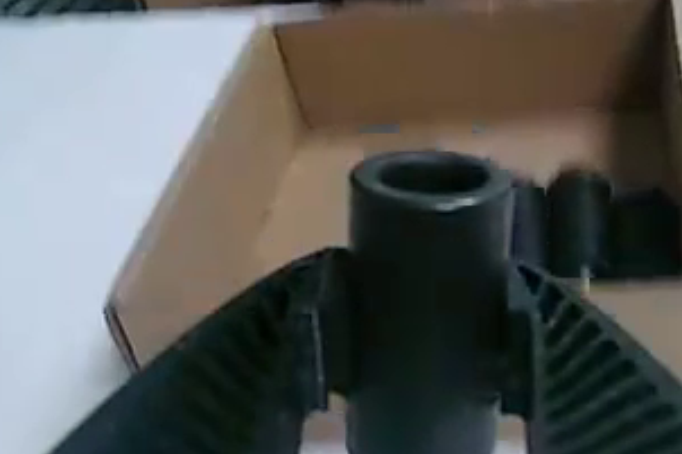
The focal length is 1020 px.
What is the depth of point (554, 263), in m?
0.283
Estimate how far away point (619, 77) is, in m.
0.356
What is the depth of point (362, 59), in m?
0.367
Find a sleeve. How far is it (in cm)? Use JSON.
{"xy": [423, 317], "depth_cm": 12.3}
